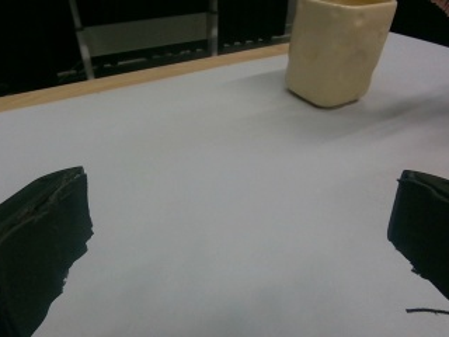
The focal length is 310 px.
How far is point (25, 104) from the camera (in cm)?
39.1
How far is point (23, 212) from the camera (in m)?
0.065
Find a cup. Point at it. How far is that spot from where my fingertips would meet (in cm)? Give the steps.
Where the fingertips would meet: at (236, 189), depth ≈ 11.4 cm
Cup: at (338, 48), depth ≈ 31.2 cm
Ahead = object depth − fingertip depth = 31.2 − 11.4 = 19.8 cm
Right of the fingertips ≈ 12.2 cm
Down from the fingertips ≈ -13.1 cm
Straight-line distance = √(ahead² + right² + down²) = √(19.8² + 12.2² + (-13.1)²) = 26.7 cm
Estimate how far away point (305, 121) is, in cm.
33.9
